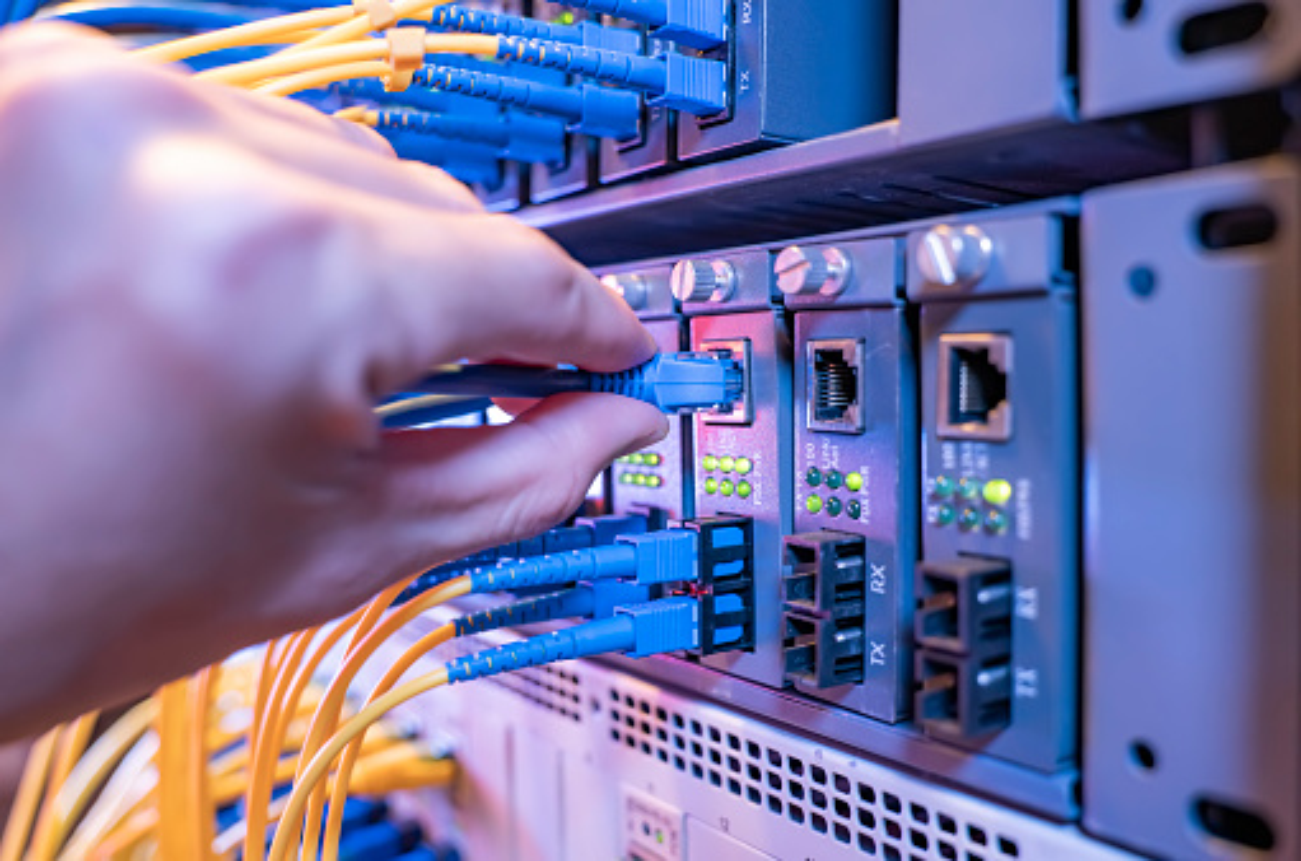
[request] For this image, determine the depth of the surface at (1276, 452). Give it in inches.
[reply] ~7.5 inches
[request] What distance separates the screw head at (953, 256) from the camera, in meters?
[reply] ~0.221 meters
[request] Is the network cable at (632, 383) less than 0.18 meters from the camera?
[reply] no
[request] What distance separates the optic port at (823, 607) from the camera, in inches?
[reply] ~9.5 inches
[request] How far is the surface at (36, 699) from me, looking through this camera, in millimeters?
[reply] ~200 millimeters
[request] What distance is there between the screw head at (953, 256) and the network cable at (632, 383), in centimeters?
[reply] ~6.0 centimeters
